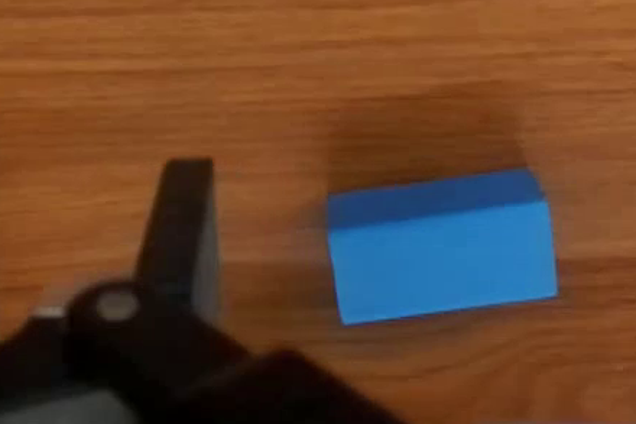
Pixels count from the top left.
**Question:** Tell me how wide the blue block at (440, 245) is. Give it in mm.
**Answer:** around 35 mm

**Question:** Give the true size of the blue block at (440, 245) along its longest axis. Give it in mm.
**Answer:** around 59 mm

